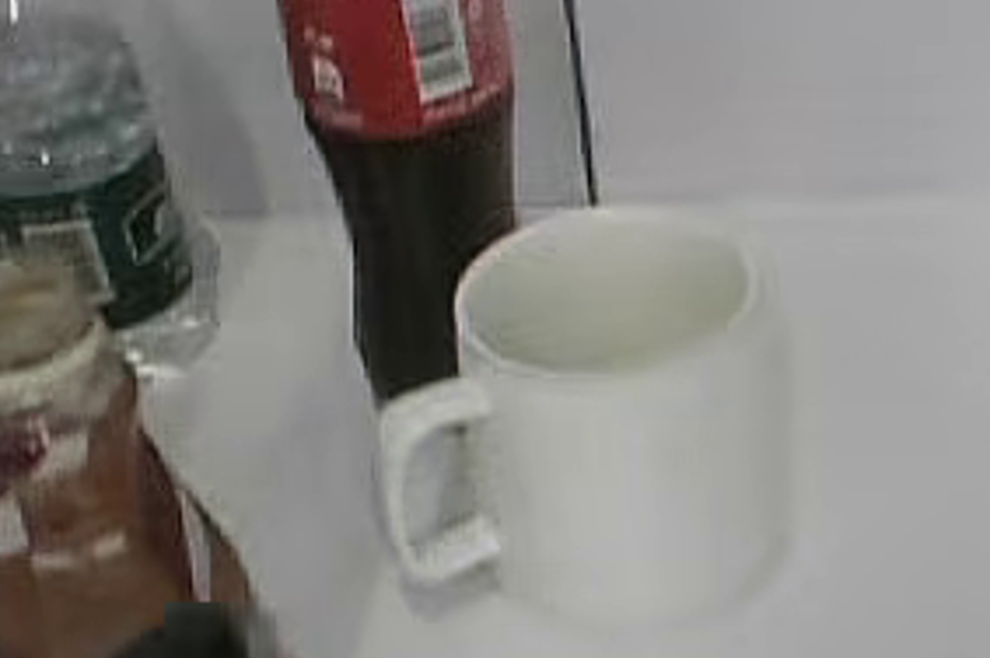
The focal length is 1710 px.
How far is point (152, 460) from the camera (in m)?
0.350
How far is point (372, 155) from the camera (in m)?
0.469
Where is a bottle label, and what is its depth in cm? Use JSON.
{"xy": [411, 57], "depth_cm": 45.5}
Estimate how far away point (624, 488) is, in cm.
41.4
